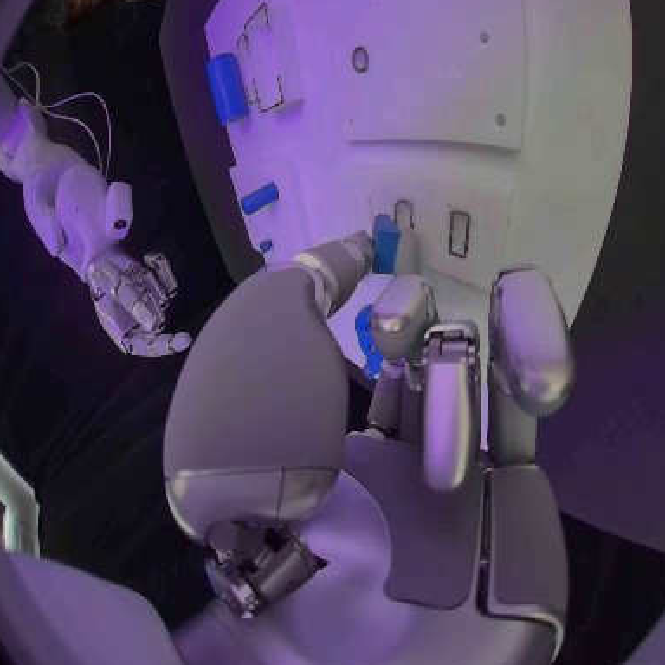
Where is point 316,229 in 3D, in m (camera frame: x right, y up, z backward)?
(-0.016, 0.076, -0.211)

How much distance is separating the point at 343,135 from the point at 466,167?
81 millimetres

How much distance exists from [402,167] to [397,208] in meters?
0.023

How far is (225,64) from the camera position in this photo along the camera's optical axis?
0.480 feet

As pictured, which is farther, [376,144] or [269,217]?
[269,217]

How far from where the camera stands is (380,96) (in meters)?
0.102

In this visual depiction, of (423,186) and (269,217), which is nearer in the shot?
(423,186)

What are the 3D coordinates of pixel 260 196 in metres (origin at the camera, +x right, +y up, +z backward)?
(-0.068, 0.098, -0.198)

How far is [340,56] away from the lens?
0.102m

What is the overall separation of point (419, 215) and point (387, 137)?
4.3 centimetres

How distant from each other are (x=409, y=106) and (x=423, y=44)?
28 mm

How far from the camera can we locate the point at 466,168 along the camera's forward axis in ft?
0.321

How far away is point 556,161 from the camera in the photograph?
6.5 centimetres

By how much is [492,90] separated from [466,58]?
0.017 m

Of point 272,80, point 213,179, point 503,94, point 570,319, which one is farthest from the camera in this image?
point 213,179

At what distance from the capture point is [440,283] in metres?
0.153

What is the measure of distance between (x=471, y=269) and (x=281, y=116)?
0.177 metres

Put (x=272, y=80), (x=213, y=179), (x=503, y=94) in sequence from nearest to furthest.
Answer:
1. (x=503, y=94)
2. (x=272, y=80)
3. (x=213, y=179)

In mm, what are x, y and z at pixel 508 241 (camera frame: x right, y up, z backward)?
(96, 38, -103)

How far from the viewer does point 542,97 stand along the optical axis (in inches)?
2.15

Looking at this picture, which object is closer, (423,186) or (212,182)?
(423,186)

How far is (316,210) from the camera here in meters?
0.198

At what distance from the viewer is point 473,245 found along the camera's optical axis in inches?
4.61
